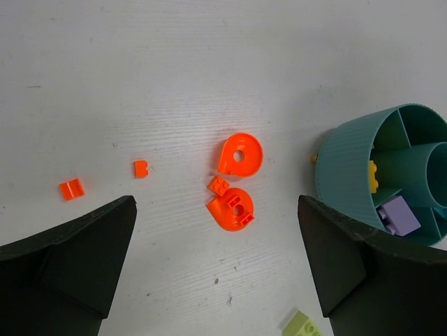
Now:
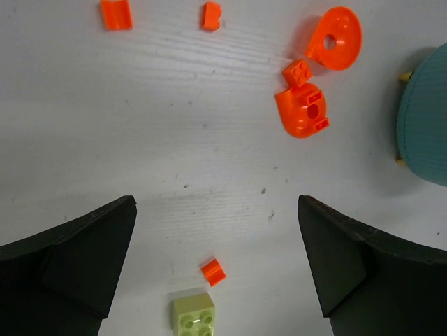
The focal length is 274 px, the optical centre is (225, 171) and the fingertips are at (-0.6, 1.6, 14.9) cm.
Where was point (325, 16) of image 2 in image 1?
[227, 142]
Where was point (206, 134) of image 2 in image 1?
[156, 249]
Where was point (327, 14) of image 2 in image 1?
[227, 141]
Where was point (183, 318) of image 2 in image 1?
out of view
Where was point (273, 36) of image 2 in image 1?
[193, 164]
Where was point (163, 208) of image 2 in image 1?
[133, 318]
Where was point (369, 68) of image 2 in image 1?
[281, 161]
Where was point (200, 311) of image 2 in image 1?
out of view
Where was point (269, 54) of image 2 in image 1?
[193, 177]
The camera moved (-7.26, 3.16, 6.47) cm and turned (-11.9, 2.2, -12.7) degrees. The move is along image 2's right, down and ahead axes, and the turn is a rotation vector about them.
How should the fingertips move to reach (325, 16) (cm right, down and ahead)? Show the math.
Match in image 1: (227, 142)
Lens distortion: small
With the camera's turn undone = (227, 142) rotated by (11.9, -2.2, 12.7) degrees = (229, 83)
Parallax in x = 229 - 325 = -96 px
Pixels from centre = 229 - 225 = 4 px
Depth = (focal length * move right - pixels from centre * move ahead) / parallax = (274 * (-7.26) - 4 * 6.47) / (-96) = (-1989.24 - 25.88) / (-96) = -2015.12 / (-96) = 21.0 cm
Right of the camera: about 7.8 cm
Down from the camera: about -12.0 cm
From the fingertips = (right, down, depth) - fingertips = (7.8, -12.0, 21.0) - (-0.6, 1.6, 14.9) = (8.4, -13.6, 6.1) cm
Is that point where the fingertips would close? no
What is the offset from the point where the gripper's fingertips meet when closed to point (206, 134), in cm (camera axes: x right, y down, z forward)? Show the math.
Match in image 1: (156, 249)
Lens distortion: small
With the camera's turn undone = (156, 249) rotated by (11.9, -2.2, 12.7) degrees = (138, 173)
Parallax in x = 138 - 206 = -68 px
Pixels from centre = 138 - 225 = -87 px
Depth = (focal length * move right - pixels from centre * move ahead) / parallax = (274 * (-7.26) - (-87) * 6.47) / (-68) = (-1989.24 - (-562.89)) / (-68) = -1426.35 / (-68) = 21.0 cm
Right of the camera = (x - centre x) * depth / focal length = (206 - 225) * 21.0 / 274 = -1.5 cm
Down from the camera = (y - centre y) * depth / focal length = (134 - 171) * 21.0 / 274 = -2.8 cm
From the fingertips = (right, down, depth) - fingertips = (-1.5, -2.8, 21.0) - (-0.6, 1.6, 14.9) = (-0.9, -4.4, 6.1) cm
Is that point where the fingertips would close? no
